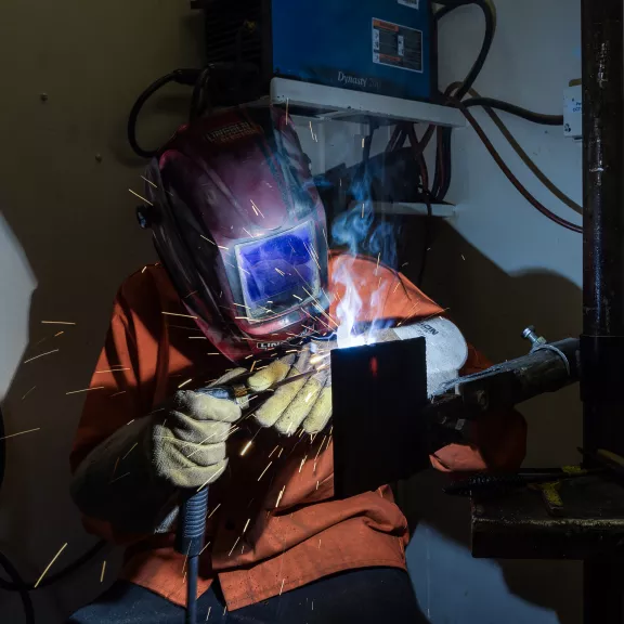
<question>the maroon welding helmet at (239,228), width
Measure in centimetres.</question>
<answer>I'd estimate 22.8 centimetres.</answer>
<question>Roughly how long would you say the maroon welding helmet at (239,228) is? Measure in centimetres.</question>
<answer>Around 32.2 centimetres long.</answer>
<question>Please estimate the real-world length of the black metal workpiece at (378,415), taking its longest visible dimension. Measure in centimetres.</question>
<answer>Looks like 16.0 centimetres.</answer>
